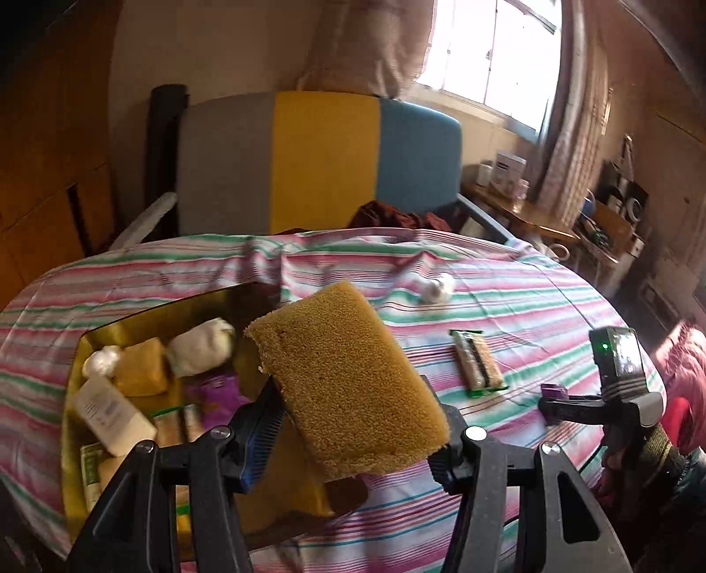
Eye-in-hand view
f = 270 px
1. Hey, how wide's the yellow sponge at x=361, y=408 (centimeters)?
about 4.3 cm
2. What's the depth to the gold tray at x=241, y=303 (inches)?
about 13.1 in
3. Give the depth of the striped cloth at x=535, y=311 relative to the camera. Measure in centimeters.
about 46.1 cm
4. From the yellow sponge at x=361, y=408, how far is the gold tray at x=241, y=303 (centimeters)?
about 29.2 cm
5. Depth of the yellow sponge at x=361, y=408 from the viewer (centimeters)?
about 8.0 cm
